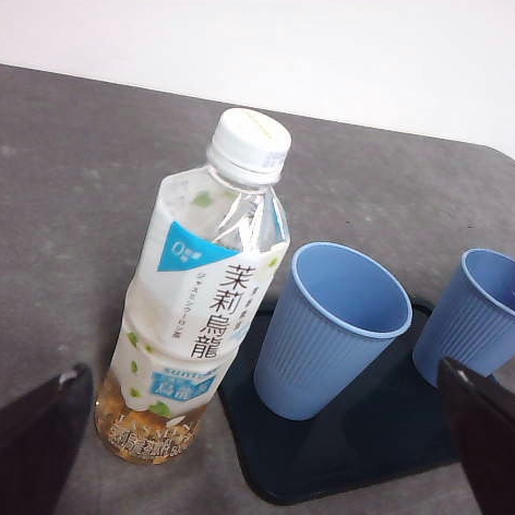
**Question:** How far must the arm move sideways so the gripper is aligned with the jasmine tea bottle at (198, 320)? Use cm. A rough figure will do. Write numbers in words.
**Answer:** left: three centimetres

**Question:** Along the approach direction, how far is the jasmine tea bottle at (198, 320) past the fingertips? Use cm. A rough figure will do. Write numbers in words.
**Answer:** nine centimetres

